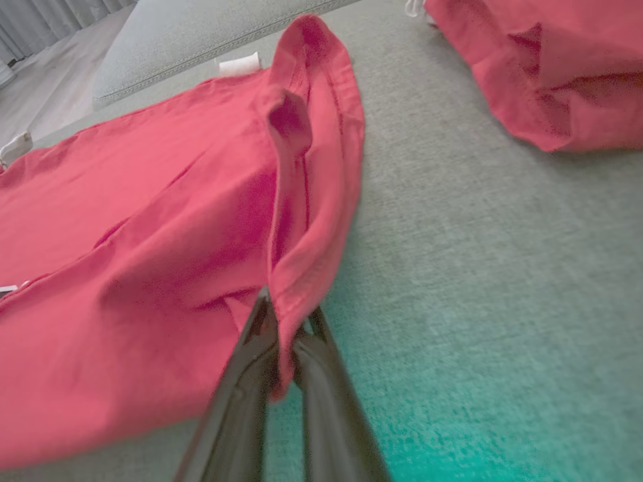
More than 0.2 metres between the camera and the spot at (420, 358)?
No.

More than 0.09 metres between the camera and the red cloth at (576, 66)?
Yes.

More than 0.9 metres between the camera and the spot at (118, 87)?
No.

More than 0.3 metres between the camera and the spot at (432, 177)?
No.

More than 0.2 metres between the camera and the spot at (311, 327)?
No.

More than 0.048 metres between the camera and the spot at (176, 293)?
Yes.

